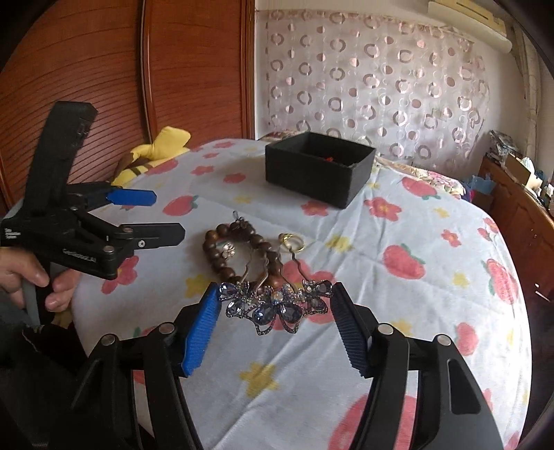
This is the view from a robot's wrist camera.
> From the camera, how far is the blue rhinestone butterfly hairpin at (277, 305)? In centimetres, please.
9.6 cm.
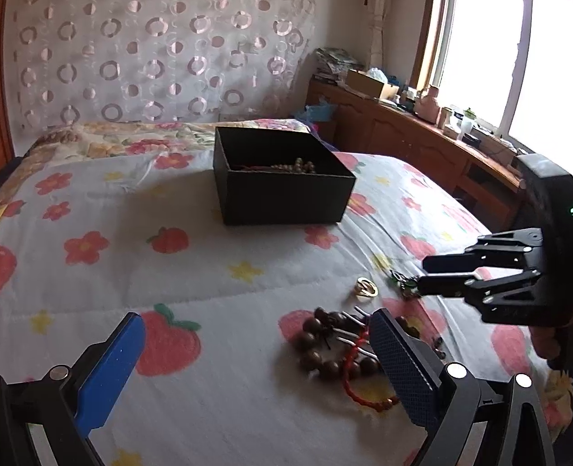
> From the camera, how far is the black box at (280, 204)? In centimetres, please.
26.0 cm.
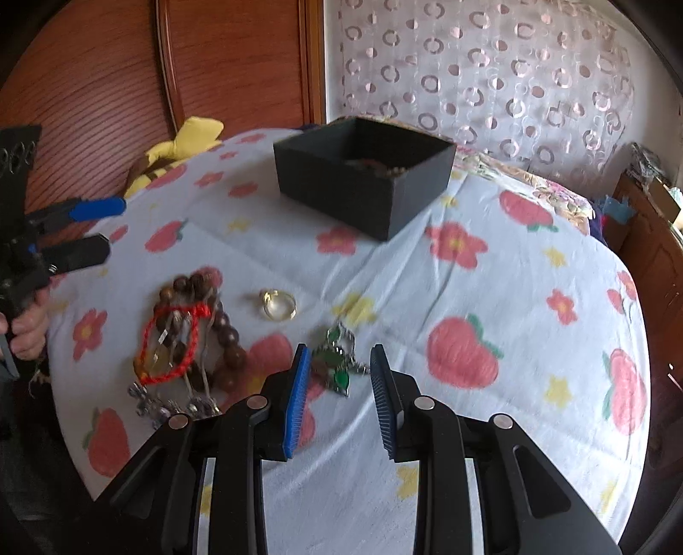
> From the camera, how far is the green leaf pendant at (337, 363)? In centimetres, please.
13.5 cm.
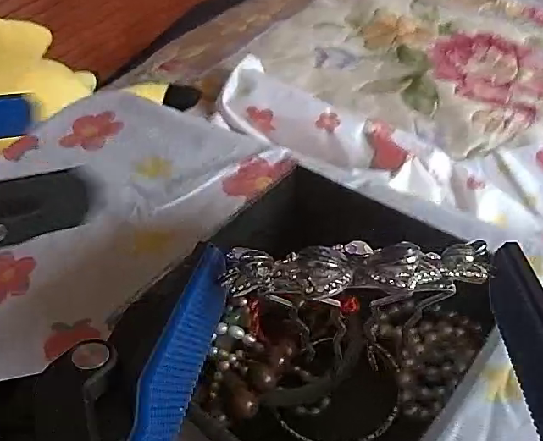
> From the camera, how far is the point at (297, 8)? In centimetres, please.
108.1 cm.
